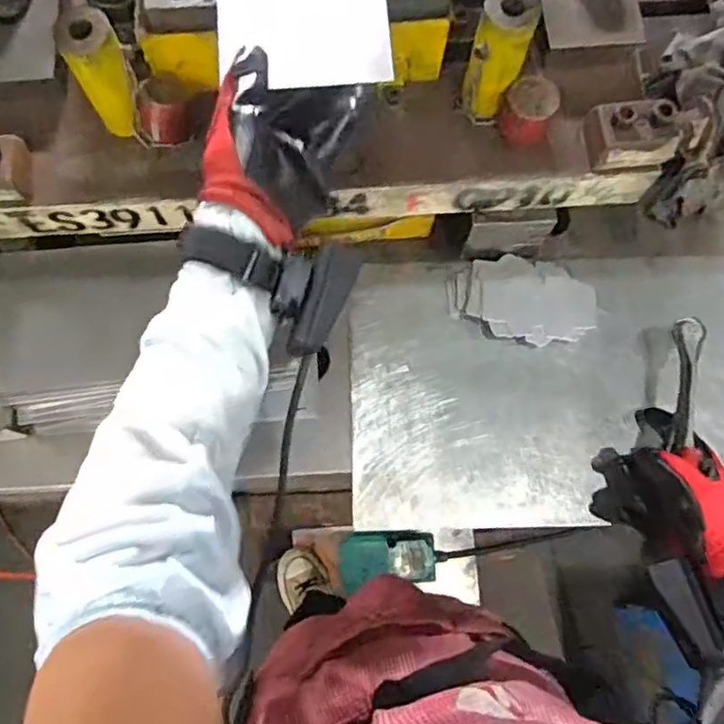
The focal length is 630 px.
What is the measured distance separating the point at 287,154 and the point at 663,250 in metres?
0.421

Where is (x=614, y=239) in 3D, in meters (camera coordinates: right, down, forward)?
(0.251, -0.122, 0.634)

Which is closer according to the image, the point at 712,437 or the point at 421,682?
the point at 421,682

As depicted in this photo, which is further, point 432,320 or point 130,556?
point 432,320

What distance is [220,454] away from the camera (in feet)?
1.102

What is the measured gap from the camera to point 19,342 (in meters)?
0.534

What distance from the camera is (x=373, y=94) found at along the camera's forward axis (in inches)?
20.76

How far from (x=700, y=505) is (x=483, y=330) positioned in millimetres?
232

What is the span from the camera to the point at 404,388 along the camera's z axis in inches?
23.56

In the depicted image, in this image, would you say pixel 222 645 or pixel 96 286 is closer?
pixel 222 645

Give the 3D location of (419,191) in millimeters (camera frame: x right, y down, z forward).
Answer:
(47, -139, 515)

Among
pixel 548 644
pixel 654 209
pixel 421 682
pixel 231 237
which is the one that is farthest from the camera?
pixel 548 644

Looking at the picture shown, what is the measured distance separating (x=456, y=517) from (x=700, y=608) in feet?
0.664

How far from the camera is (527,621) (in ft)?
4.409

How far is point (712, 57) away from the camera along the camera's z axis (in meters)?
0.671

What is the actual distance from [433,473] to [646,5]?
0.588 m

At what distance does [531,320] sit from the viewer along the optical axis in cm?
60.0

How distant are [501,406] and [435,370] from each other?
7.1 centimetres

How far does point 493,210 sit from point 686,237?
0.231m

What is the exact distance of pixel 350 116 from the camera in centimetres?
42.2

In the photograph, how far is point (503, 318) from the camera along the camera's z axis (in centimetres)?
59.9

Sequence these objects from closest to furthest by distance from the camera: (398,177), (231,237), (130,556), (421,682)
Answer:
1. (130,556)
2. (231,237)
3. (421,682)
4. (398,177)

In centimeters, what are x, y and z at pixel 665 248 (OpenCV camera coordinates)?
(30.6, -11.4, 64.2)
